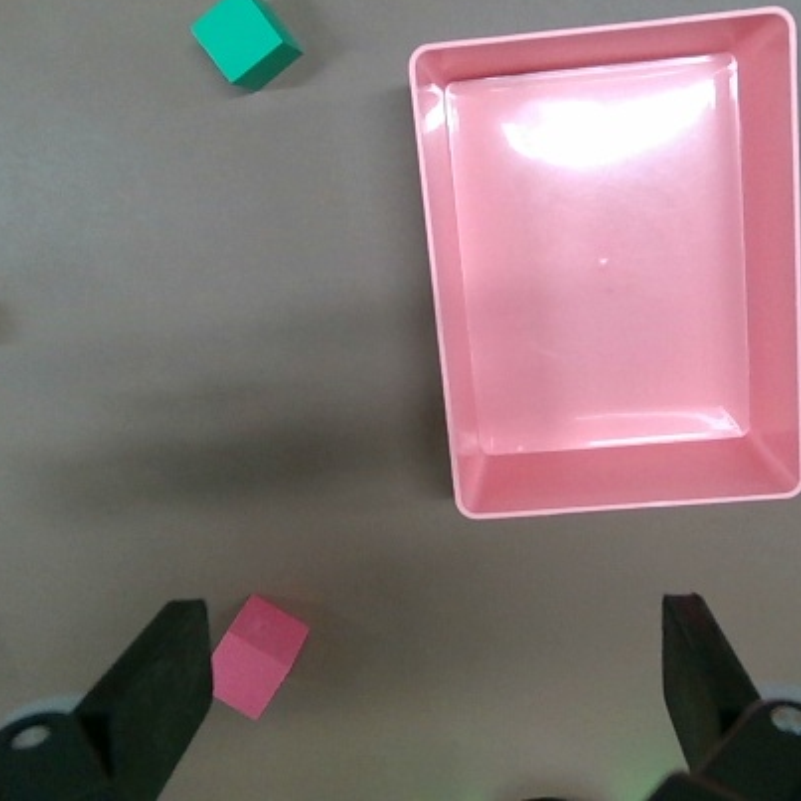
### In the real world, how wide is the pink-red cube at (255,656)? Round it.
2 inches

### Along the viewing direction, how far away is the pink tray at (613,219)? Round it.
23 inches

